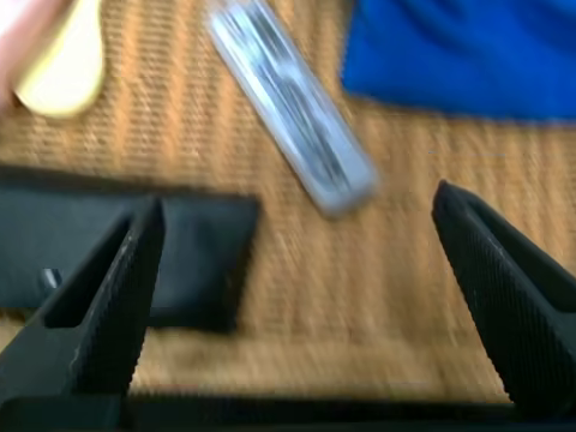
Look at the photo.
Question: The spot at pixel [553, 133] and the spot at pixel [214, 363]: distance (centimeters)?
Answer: 23.7 centimeters

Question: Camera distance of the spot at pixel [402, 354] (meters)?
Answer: 0.184 meters

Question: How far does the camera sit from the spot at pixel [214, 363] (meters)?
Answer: 0.151 meters

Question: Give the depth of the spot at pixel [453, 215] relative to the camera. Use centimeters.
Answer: 10.8 centimeters

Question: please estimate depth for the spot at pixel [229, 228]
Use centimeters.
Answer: 17.2 centimeters

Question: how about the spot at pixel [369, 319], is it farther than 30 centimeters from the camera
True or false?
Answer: false

